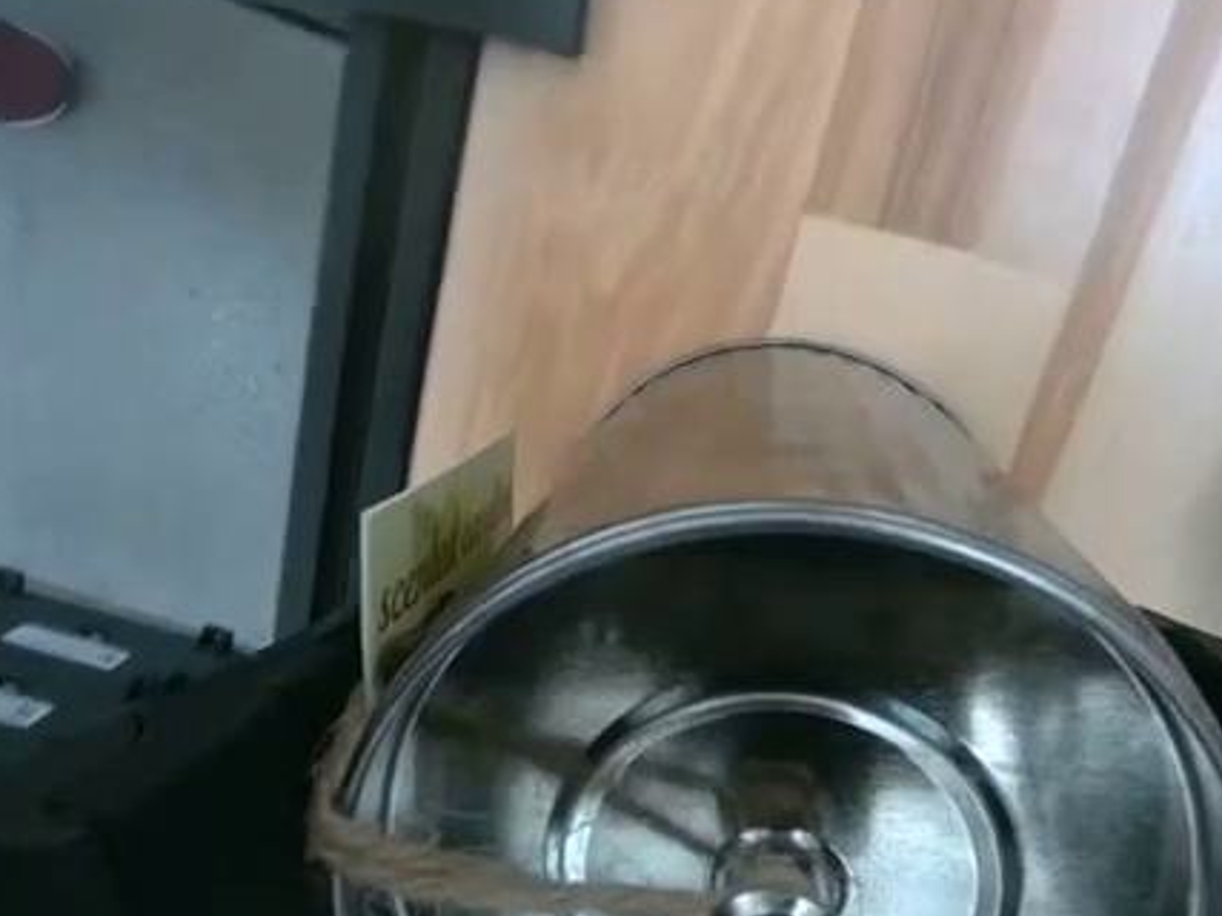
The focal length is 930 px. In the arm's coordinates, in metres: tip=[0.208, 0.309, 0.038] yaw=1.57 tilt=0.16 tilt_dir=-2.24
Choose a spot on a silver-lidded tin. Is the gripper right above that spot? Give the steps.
Silver-lidded tin: at (794, 674)
Where the gripper would land: (757, 638)
Offset right in the image ~ 0.004 m
Offset up in the image ~ 0.013 m, ignoring height (the point only appears below the landing spot because of the viewpoint)
Image right, in the arm's axes = (cos(yaw), sin(yaw)) = (cos(1.57), sin(1.57)) = (0.001, 1.000)
Image up, in the arm's axes = (-sin(yaw), cos(yaw)) = (-1.000, 0.001)
Move = offset right * image right + offset up * image up = 0.004 * (0.001, 1.000) + 0.013 * (-1.000, 0.001) = (-0.013, 0.004) m
Goal = tip + move = (0.208, 0.309) + (-0.013, 0.004) = (0.195, 0.313) m
Length of the move = sqrt((-0.013)**2 + 0.004**2) = 0.014 m
Lined up (within 0.02 m)? 0.014 < 0.02, so yes
